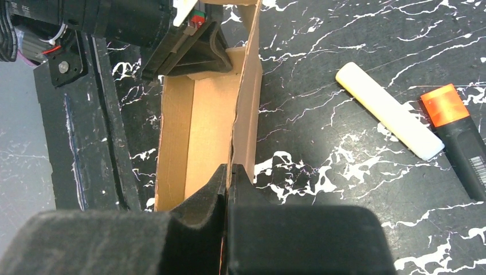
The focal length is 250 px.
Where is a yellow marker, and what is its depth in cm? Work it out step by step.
Location: (402, 124)
Opposite edges: (342, 68), (436, 154)
Apparent size = √((436 − 342)² + (154 − 68)²) = 127 px
Actual size ≈ 11.7 cm
Depth = focal length × actual size ÷ apparent size = 250 × 11.7 ÷ 127 = 23.0 cm
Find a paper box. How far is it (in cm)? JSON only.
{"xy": [210, 99], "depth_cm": 29.9}
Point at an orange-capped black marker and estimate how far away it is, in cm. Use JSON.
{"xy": [458, 133], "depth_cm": 21.8}
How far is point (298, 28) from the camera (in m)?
0.286
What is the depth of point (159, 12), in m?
0.174
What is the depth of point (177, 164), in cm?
28.9
